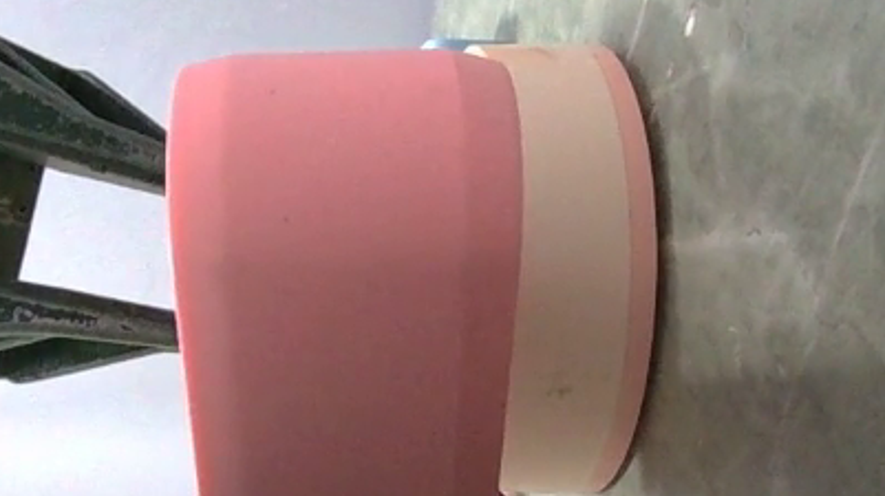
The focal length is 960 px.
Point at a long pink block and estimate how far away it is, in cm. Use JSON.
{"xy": [340, 153], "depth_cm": 8.1}
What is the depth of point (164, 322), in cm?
18.7
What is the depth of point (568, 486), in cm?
20.2
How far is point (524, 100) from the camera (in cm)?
18.5
